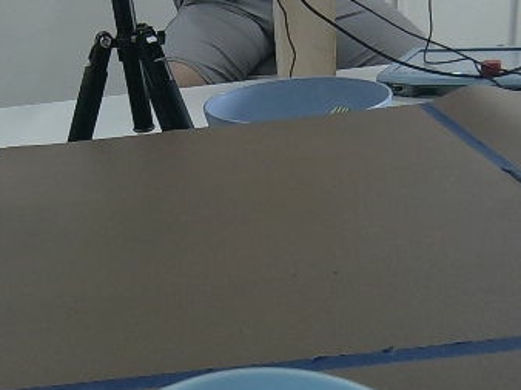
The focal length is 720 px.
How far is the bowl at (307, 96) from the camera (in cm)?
76.7
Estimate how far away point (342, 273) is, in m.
0.380
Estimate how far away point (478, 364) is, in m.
0.295
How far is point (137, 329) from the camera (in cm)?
34.9
